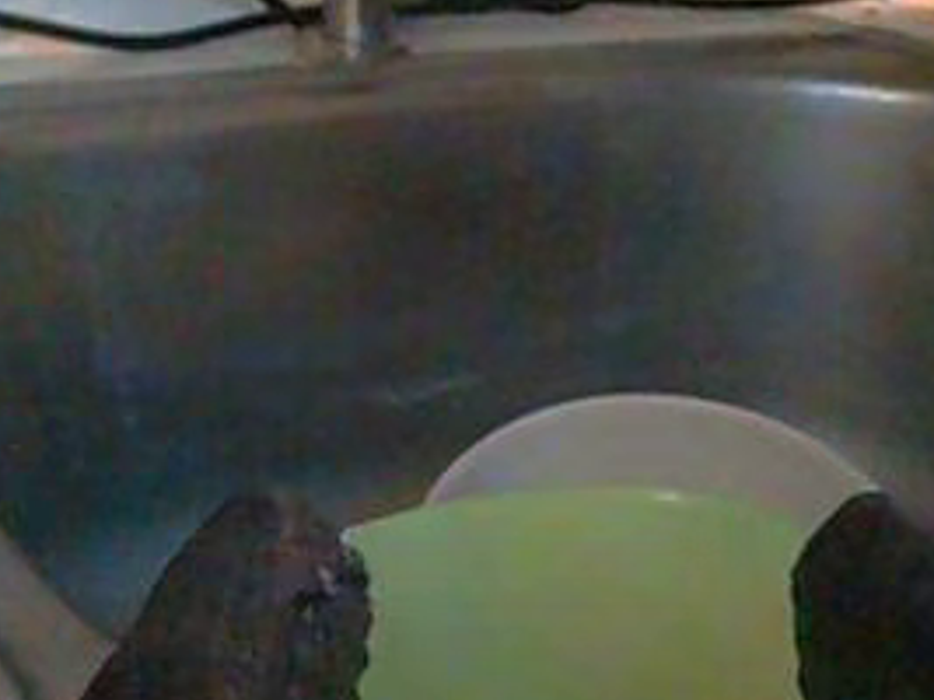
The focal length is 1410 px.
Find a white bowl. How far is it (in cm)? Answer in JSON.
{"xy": [638, 439], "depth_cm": 49.2}
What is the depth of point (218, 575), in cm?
9.5
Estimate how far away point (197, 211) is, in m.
0.472
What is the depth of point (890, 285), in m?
0.602
